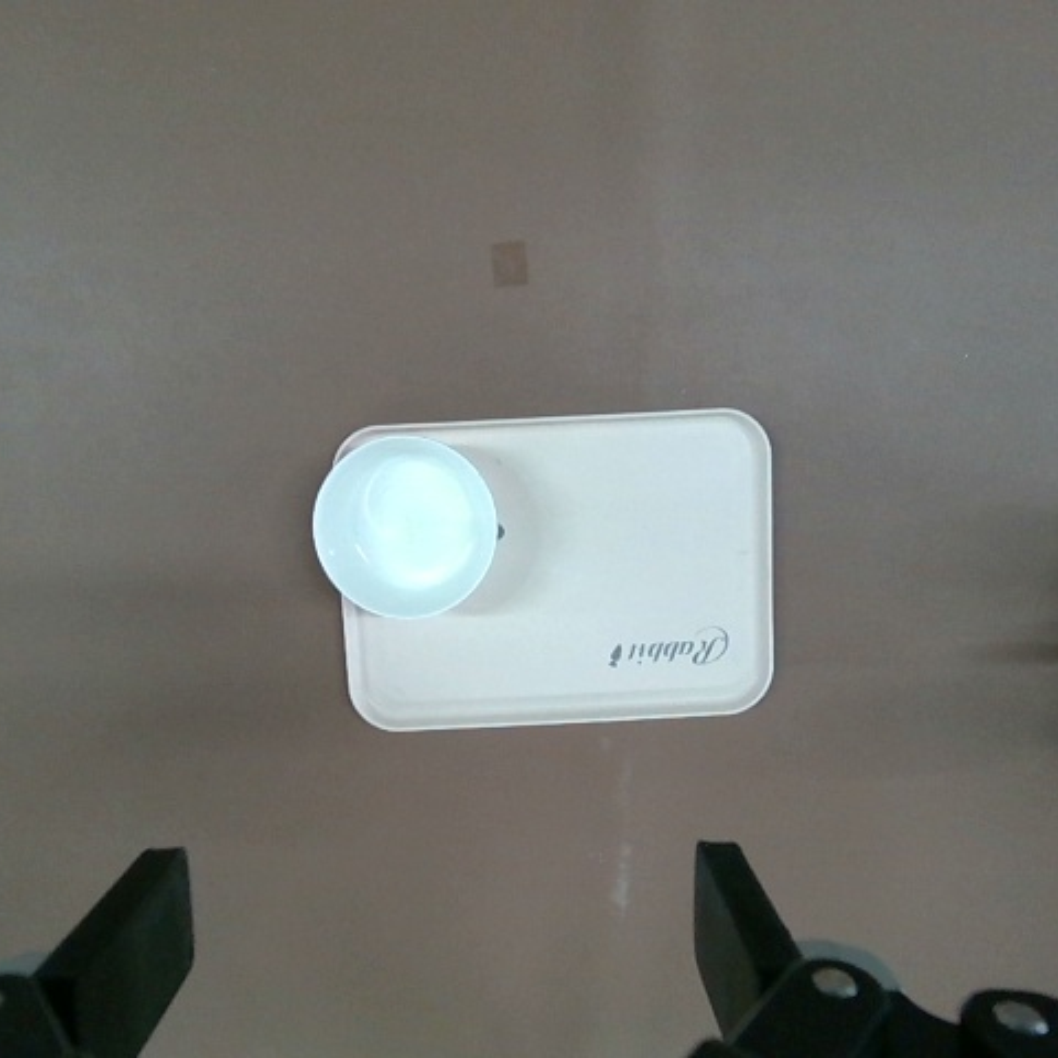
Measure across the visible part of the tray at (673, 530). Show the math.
Actual span: about 21.9 cm
Edge pixels: (551, 419), (565, 721)
Apparent span = sqrt((565 - 551)^2 + (721 - 419)^2) = 302 px
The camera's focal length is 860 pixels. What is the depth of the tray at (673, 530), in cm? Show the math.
Depth = focal length * actual span / apparent span = 860 * 21.9 / 302 = 62.4 cm
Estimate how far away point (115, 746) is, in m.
0.629
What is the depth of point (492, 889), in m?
0.645
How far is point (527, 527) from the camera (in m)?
0.608
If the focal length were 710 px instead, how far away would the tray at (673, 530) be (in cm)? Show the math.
Depth = focal length * actual span / apparent span = 710 * 21.9 / 302 = 51.5 cm
